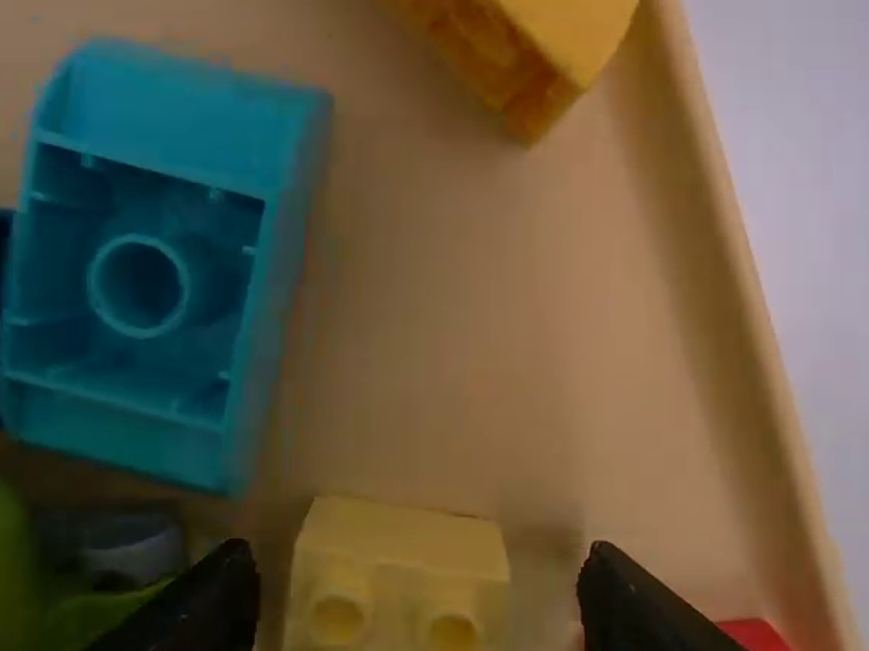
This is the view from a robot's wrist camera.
Q: Starting from the current fingertip position, how should the arm move in the gripper frame to reach the teal block at (138, 282) in cm?
A: 3.8 cm left; 4.8 cm up; 0.6 cm forward
Q: how far is the red block at (778, 641) off the gripper line vertically in the hand cam
[cm]
A: 1.4 cm down
Q: Estimate the distance from the fingertips to the yellow block at (396, 603). [cm]
A: About 1.1 cm
Q: L/R offset to the red block at (778, 641) from the tips in cm?
A: 6.2 cm right
